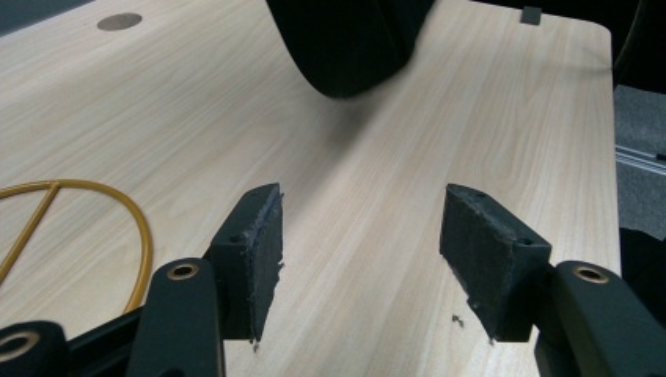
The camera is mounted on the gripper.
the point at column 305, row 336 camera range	163mm.
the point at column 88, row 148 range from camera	253mm.
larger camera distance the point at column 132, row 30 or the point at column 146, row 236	The point at column 132, row 30.
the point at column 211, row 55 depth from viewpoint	342mm.
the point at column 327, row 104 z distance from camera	287mm.
